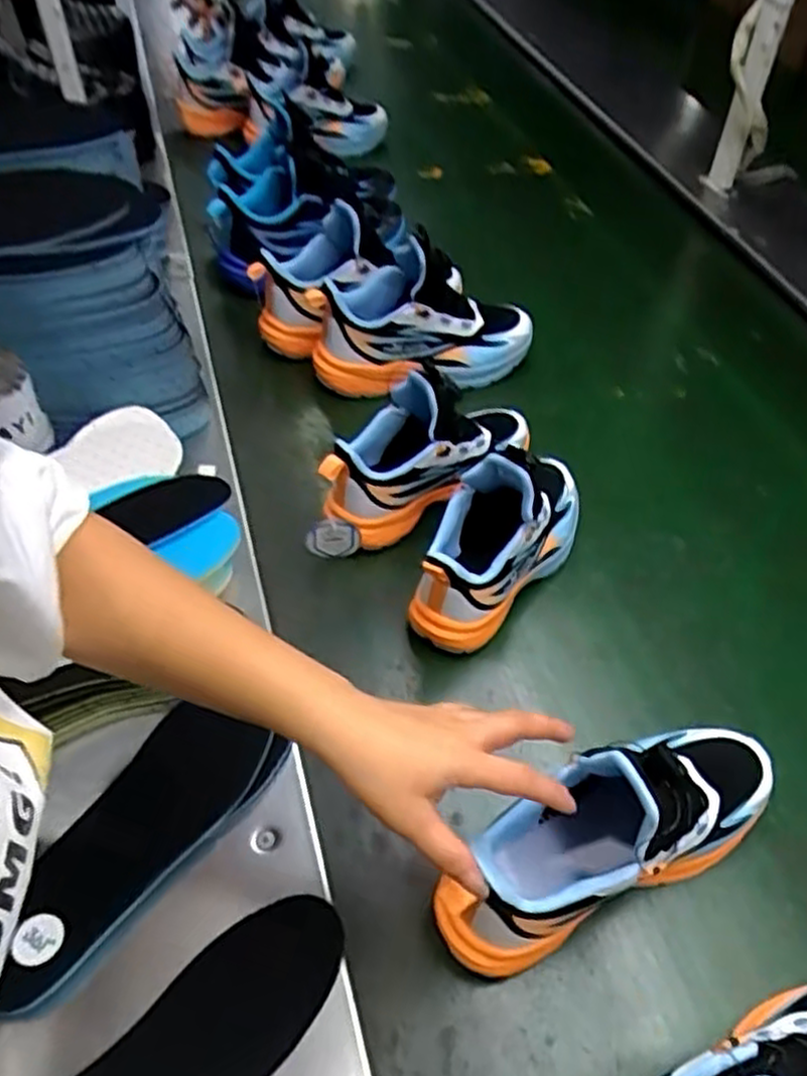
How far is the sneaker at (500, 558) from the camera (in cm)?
65.2
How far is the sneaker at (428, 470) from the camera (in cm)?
72.9
